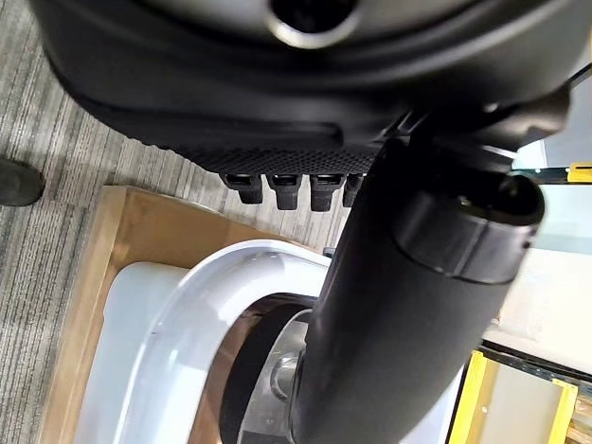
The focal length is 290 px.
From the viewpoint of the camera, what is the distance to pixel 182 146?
72 millimetres

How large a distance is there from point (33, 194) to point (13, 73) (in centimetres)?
16.9

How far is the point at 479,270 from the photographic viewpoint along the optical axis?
60mm

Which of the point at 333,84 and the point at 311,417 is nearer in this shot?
the point at 333,84

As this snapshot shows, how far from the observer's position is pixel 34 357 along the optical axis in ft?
1.492

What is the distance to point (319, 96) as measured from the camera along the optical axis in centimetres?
5.5

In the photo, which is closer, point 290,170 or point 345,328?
point 345,328

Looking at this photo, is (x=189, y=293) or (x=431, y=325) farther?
(x=189, y=293)

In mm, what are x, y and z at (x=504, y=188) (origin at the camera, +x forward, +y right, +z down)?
(61, 45, -7)

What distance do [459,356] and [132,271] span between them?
0.398 meters

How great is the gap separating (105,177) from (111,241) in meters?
0.147

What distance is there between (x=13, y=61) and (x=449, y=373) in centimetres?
61.0

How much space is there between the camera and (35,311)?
1.489 feet

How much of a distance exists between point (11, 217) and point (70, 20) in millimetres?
536

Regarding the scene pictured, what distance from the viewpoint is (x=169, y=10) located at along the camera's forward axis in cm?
4.5

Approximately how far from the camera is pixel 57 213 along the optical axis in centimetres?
45.9

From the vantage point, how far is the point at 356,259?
7.5 centimetres

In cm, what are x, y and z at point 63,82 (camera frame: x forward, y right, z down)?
(5.8, -4.5, -2.7)

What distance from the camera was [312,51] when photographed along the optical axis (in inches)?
1.89

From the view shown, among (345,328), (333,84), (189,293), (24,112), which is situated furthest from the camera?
(24,112)

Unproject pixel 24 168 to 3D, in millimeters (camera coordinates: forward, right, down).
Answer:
(425, -386, -76)

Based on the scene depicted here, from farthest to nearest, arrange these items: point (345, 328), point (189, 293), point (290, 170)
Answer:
point (189, 293) > point (290, 170) > point (345, 328)

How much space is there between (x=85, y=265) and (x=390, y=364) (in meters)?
0.554
